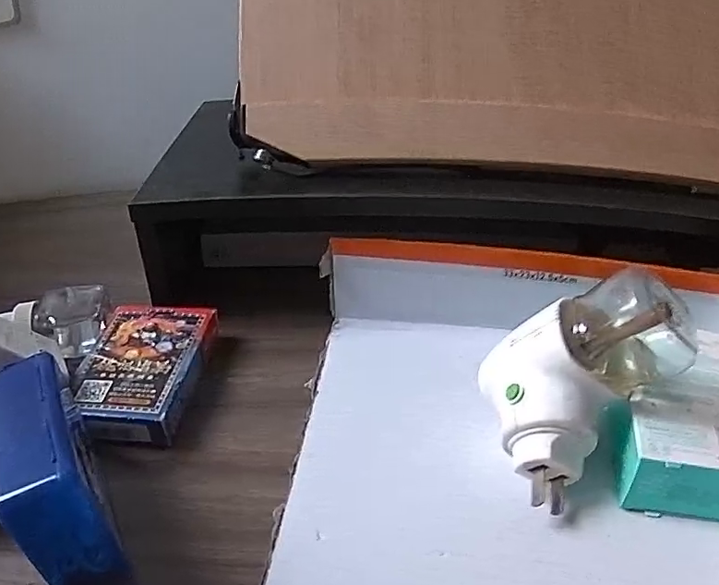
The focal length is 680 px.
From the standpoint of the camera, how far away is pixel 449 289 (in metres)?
0.362

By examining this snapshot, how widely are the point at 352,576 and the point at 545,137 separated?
0.798 ft

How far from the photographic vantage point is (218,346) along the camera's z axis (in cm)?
36.5

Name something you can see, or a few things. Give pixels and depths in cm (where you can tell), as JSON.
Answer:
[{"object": "black stand", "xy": [454, 226], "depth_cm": 36.2}, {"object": "teal box", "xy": [700, 457], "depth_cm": 24.6}, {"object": "colourful card box", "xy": [146, 372], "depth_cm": 31.6}, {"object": "glass bottle", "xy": [71, 316]}]

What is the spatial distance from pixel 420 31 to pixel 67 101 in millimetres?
315

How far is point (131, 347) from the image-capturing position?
0.334 meters

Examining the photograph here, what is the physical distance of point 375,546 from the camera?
25.0 centimetres

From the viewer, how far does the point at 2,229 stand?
1.700 feet

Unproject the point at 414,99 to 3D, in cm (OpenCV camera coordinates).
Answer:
(3.1, -10.3, 35.8)

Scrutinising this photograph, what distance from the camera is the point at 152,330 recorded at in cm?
34.6

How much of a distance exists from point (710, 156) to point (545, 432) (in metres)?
0.209

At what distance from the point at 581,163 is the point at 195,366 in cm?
22.7

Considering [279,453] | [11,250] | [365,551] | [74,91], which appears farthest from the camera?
[74,91]

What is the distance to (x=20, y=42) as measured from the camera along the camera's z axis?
1.652 feet

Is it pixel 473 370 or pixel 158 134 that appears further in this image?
pixel 158 134

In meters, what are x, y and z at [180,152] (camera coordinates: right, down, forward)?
(-0.106, -0.088, 0.410)

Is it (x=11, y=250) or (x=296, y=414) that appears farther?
(x=11, y=250)

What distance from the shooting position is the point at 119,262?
0.451m
